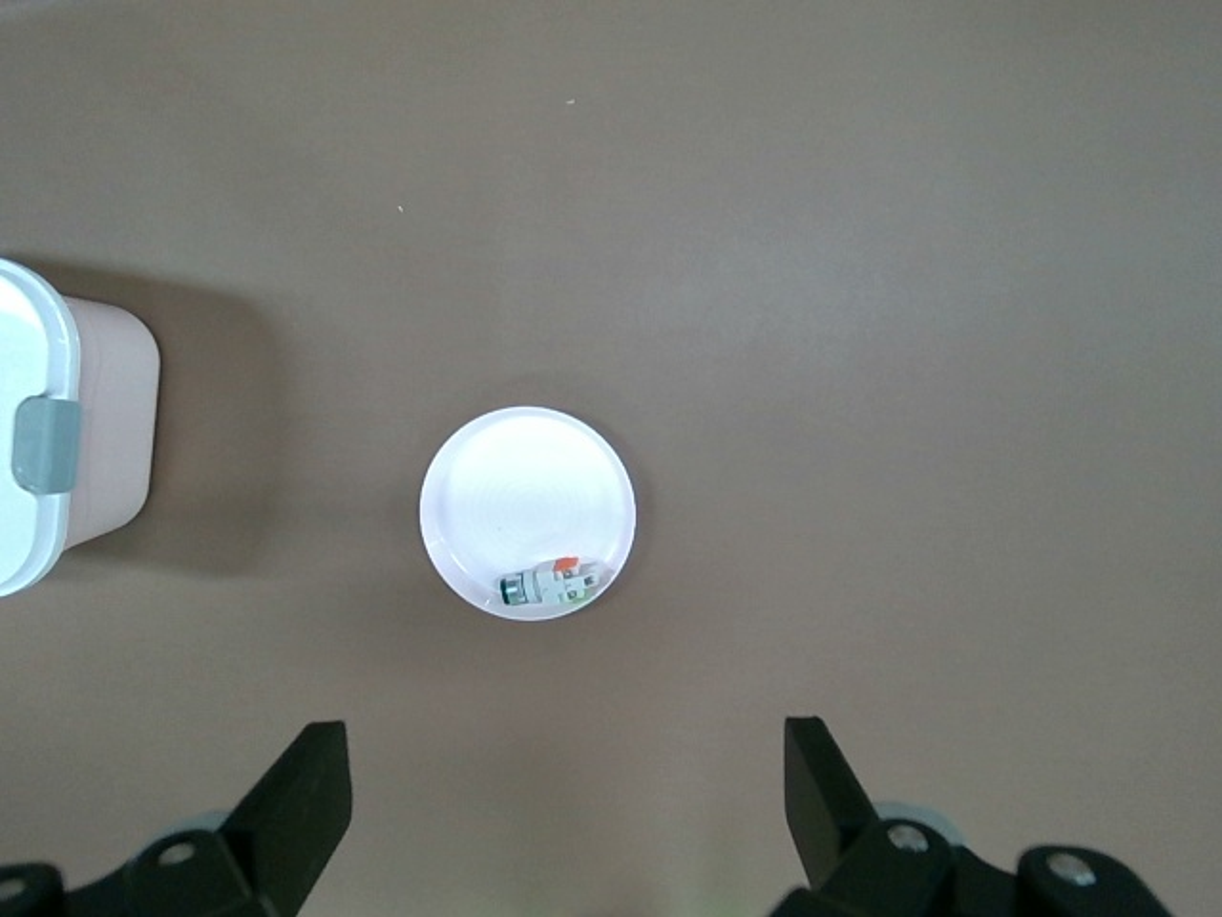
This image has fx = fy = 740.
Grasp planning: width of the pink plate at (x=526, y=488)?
18.5 centimeters.

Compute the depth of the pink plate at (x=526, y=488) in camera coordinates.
63.7 centimeters.

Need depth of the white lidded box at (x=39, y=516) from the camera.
50.1 centimeters.

